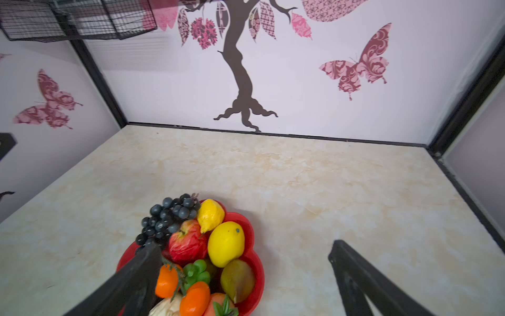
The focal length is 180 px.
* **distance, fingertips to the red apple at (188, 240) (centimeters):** 26.7
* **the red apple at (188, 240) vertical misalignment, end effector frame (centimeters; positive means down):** 18.8
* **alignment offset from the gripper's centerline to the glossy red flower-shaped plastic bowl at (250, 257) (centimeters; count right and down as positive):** (0.5, 20.2)
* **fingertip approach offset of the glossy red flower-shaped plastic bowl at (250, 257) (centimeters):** 13.6
